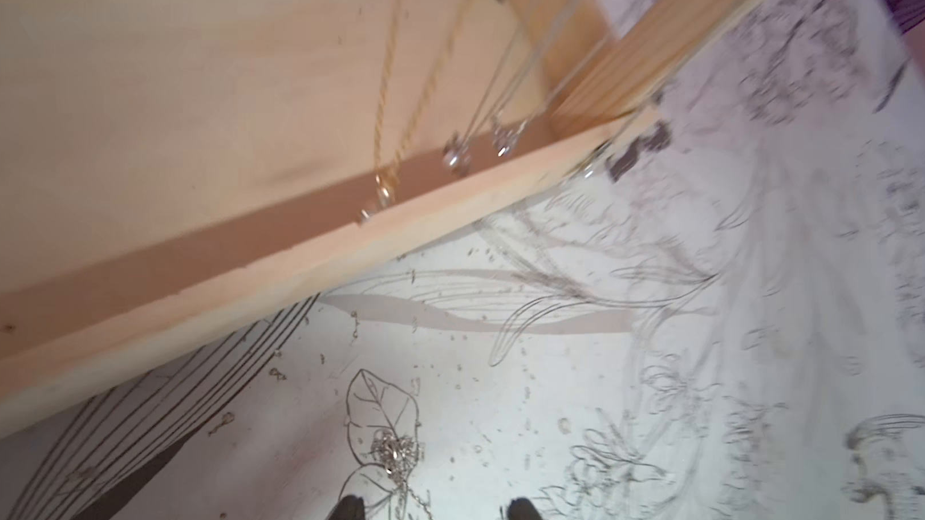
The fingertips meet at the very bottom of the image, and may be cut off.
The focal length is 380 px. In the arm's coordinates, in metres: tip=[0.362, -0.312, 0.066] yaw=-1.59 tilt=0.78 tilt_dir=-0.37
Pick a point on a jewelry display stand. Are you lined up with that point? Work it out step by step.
Jewelry display stand: pixel (146, 144)
Where the gripper would land if it went straight down: (392, 480)
Gap right in the image ≈ -0.094 m
Gap up in the image ≈ 0.112 m
Image right, in the arm's axes = (cos(yaw), sin(yaw)) = (cos(-1.59), sin(-1.59)) = (-0.019, -1.000)
Image up, in the arm's axes = (-sin(yaw), cos(yaw)) = (1.000, -0.019)
Move = gap right * image right + gap up * image up = -0.094 * (-0.019, -1.000) + 0.112 * (1.000, -0.019) = (0.114, 0.092) m
New position = tip + move = (0.362, -0.312) + (0.114, 0.092) = (0.476, -0.220) m
Length of the move = sqrt(0.114^2 + 0.092^2) = 0.146 m
Lined up (within 0.02 m)? 0.146 >= 0.02, so no
